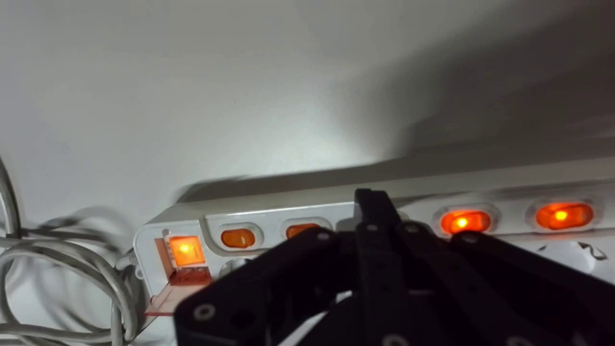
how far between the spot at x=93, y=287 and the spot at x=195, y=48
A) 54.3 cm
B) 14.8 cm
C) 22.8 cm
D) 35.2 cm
C
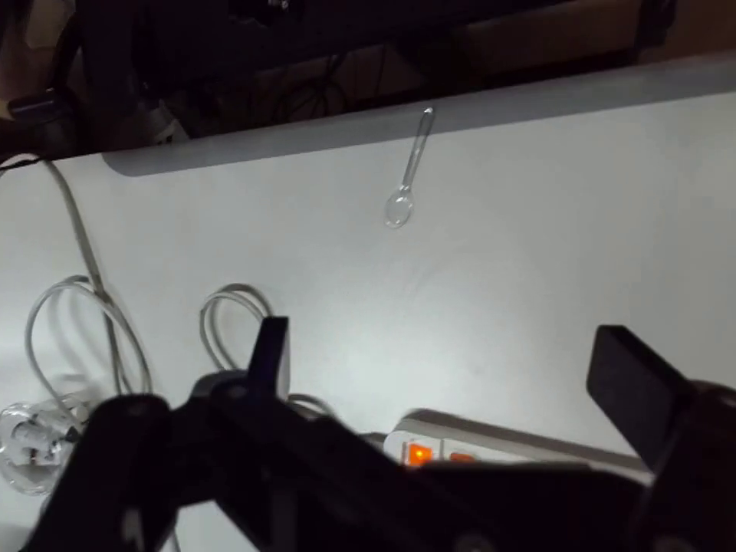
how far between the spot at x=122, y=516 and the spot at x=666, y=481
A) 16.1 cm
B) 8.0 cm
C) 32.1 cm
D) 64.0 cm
B
